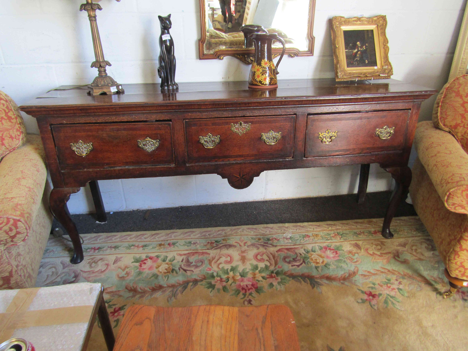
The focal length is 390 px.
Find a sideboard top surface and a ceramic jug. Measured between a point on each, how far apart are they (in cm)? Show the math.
Sideboard top surface: pixel (224, 95), depth ~ 167.6 cm
Ceramic jug: pixel (264, 61), depth ~ 180.0 cm
Difference across the image ~ 25.6 cm
Depth difference = 180.0 - 167.6 = 12.4 cm
Total distance = sqrt(difference across the image**2 + depth difference**2) = sqrt(25.6**2 + 12.4**2) = 28.4 cm
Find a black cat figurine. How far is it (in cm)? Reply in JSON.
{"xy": [167, 55], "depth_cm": 179.3}
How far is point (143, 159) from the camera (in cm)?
167.8
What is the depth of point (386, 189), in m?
2.535
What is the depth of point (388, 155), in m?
1.802
